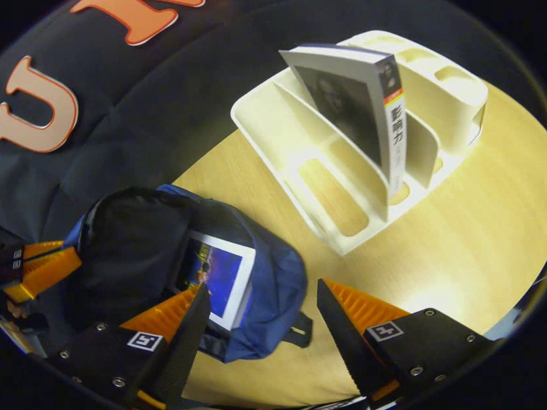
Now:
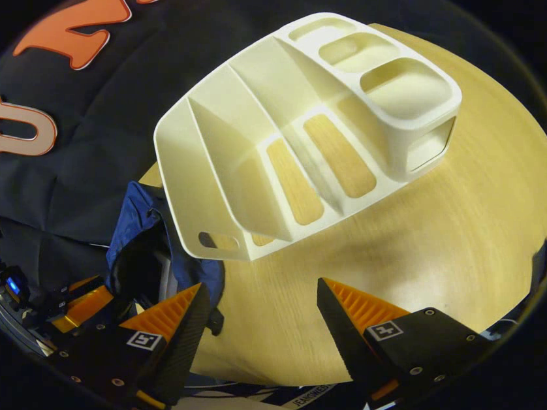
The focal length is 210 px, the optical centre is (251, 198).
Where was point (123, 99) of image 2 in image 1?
[164, 94]
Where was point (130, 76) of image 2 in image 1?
[179, 69]
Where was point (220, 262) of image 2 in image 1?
[306, 265]
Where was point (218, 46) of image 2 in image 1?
[268, 54]
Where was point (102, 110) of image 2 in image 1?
[136, 103]
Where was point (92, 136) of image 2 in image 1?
[115, 135]
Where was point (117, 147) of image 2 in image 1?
[141, 154]
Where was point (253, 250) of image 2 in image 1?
[346, 242]
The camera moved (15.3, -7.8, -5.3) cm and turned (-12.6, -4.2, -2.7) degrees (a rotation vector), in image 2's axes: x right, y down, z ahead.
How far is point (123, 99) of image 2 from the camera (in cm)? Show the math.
Same point in image 1: (164, 94)
Lens distortion: too large to triangulate
Estimated depth ≈ 37.9 cm
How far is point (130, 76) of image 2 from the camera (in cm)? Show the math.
Same point in image 1: (179, 69)
Lens distortion: too large to triangulate
Estimated depth ≈ 32.7 cm
